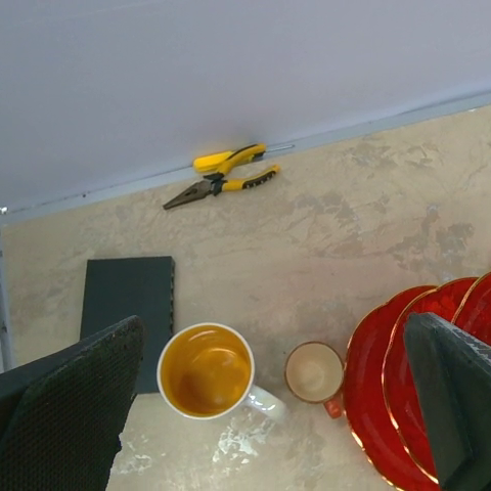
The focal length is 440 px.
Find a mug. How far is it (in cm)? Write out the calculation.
Location: (315, 363)
Endpoints: (314, 341), (314, 403)
Span in pixels = 403 - 341 = 62 px
Actual span: about 7.0 cm
Depth = focal length * actual span / span in pixels = 440 * 7.0 / 62 = 49.7 cm
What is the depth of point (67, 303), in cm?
53.0
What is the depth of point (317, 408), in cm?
51.1
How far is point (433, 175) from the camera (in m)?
0.639
